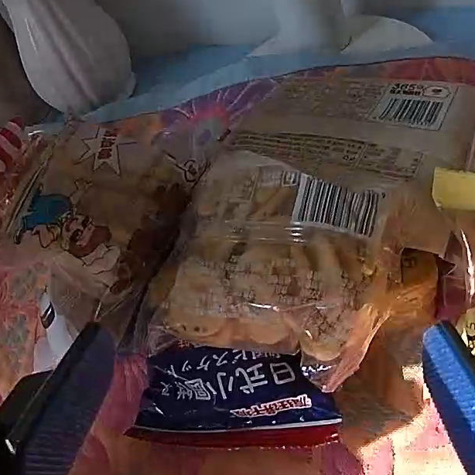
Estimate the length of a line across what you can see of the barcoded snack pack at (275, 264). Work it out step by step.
True size ≈ 6.4 cm
Opposite edges: (258, 350), (296, 168)
Apparent size = √((296 - 258)² + (350 - 168)²) = 186 px
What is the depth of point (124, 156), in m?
0.201
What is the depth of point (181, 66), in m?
0.431
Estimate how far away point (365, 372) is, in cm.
19.7
